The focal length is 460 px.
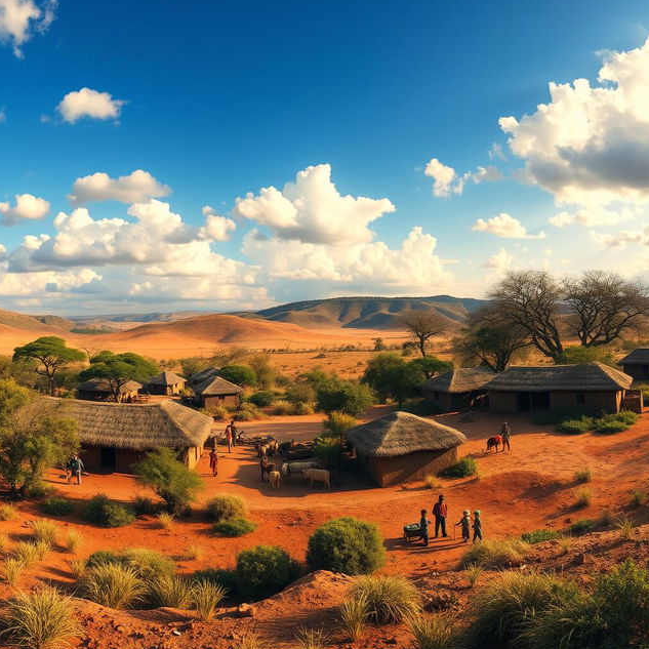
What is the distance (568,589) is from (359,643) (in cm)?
289

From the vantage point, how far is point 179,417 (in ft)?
68.7

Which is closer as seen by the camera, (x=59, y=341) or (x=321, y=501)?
(x=321, y=501)

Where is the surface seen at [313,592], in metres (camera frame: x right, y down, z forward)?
(-0.20, 4.83, 8.35)

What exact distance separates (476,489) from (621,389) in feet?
47.9

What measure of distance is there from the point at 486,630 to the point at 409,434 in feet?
43.8

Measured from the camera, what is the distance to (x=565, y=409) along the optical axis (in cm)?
2742

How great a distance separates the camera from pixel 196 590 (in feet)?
28.4

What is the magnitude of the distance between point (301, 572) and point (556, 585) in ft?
20.4

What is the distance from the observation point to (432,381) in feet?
110

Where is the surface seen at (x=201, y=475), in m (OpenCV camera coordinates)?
(-5.37, 6.60, 20.23)

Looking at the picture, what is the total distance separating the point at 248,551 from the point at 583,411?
77.3ft

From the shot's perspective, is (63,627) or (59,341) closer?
(63,627)

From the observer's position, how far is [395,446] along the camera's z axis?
18411 millimetres

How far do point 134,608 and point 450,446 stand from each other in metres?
13.7

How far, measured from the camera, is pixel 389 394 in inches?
1493

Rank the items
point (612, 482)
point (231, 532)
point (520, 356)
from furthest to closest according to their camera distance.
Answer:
point (520, 356)
point (612, 482)
point (231, 532)

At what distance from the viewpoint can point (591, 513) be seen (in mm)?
14410

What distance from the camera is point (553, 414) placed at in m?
26.9

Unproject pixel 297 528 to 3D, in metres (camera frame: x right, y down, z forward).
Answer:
(-0.84, 6.47, 14.67)

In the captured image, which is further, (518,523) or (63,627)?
(518,523)

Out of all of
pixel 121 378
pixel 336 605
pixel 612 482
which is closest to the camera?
pixel 336 605

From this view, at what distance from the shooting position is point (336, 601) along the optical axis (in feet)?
26.4
